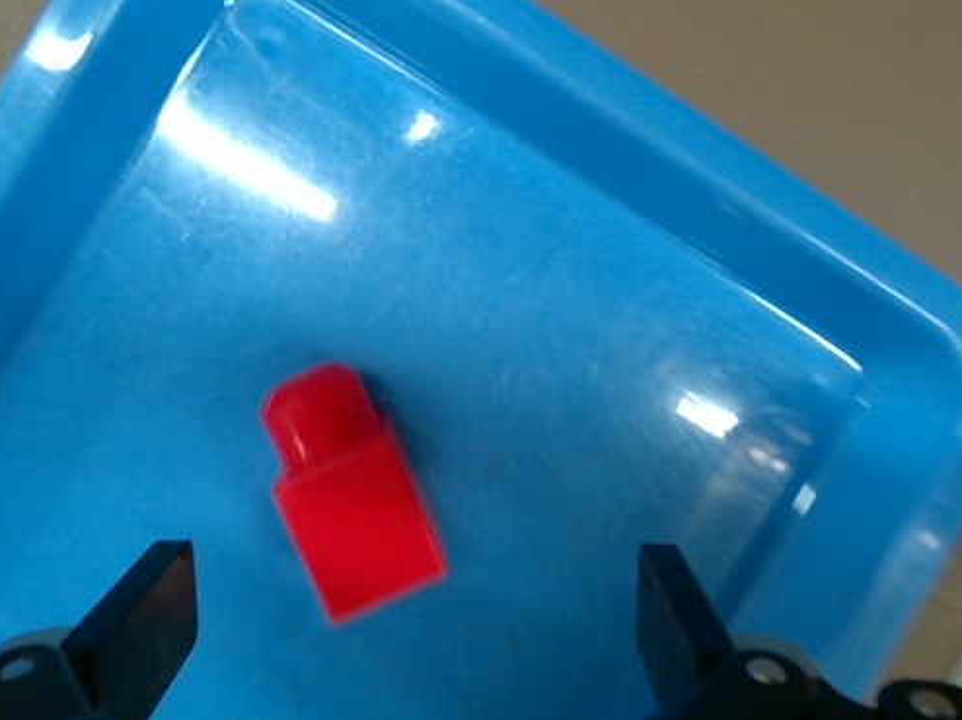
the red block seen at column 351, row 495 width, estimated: 1.3 inches
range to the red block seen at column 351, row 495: 7.2 inches
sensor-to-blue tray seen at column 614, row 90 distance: 7.1 inches
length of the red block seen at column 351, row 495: 2.4 inches
